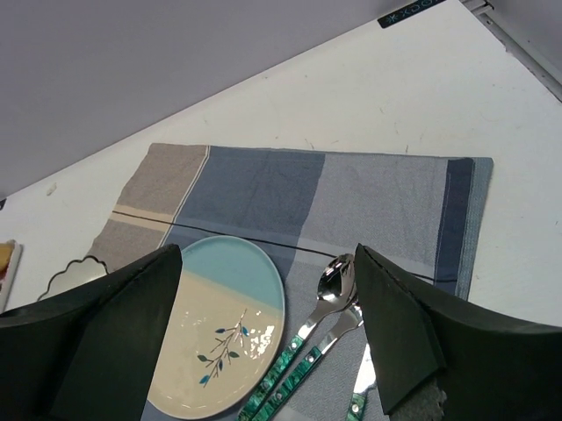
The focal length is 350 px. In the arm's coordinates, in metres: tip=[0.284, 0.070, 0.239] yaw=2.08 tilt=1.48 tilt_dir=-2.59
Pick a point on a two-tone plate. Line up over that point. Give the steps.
Two-tone plate: pixel (220, 343)
Spot straight below the gripper: (370, 354)
Error right in the image ≈ -0.161 m
Error up in the image ≈ 0.023 m
Image right, in the arm's axes = (cos(yaw), sin(yaw)) = (cos(2.08), sin(2.08)) = (-0.487, 0.873)
Image up, in the arm's axes = (-sin(yaw), cos(yaw)) = (-0.873, -0.487)
Move = error right * image right + error up * image up = -0.161 * (-0.487, 0.873) + 0.023 * (-0.873, -0.487) = (0.058, -0.152) m
Goal = tip + move = (0.284, 0.070) + (0.058, -0.152) = (0.342, -0.082) m
Distance to move = sqrt(0.058^2 + (-0.152)^2) = 0.163 m
Lined up already (within 0.02 m)? 0.163 >= 0.02, so no
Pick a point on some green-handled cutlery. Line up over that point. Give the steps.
Green-handled cutlery: pixel (291, 353)
Spot straight below the gripper: (370, 354)
Error right in the image ≈ -0.076 m
Error up in the image ≈ 0.005 m
Image right, in the arm's axes = (cos(yaw), sin(yaw)) = (cos(2.08), sin(2.08)) = (-0.487, 0.873)
Image up, in the arm's axes = (-sin(yaw), cos(yaw)) = (-0.873, -0.487)
Move = error right * image right + error up * image up = -0.076 * (-0.487, 0.873) + 0.005 * (-0.873, -0.487) = (0.033, -0.069) m
Goal = tip + move = (0.284, 0.070) + (0.033, -0.069) = (0.317, 0.001) m
Distance to move = sqrt(0.033^2 + (-0.069)^2) = 0.076 m
Lined up already (within 0.02 m)? 0.076 >= 0.02, so no
